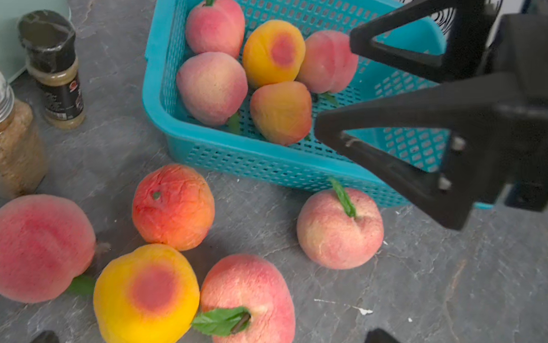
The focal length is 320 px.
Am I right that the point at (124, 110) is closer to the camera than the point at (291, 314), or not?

nope

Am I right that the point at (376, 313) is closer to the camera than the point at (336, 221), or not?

nope

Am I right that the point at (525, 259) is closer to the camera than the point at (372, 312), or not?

nope

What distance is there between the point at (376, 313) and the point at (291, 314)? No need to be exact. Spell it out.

fifteen centimetres

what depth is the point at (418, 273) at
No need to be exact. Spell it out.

forty-one centimetres

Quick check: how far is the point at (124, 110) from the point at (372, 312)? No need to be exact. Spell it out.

thirty-three centimetres

